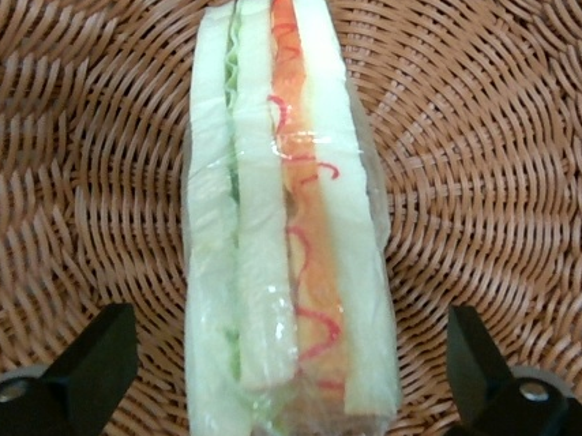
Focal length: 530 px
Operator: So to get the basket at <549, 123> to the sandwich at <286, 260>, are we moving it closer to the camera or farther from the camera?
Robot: closer
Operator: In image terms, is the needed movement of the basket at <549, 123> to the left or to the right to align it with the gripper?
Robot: left
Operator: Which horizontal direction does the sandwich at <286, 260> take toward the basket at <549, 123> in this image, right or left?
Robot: right
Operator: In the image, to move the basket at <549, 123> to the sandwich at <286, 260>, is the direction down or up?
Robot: down
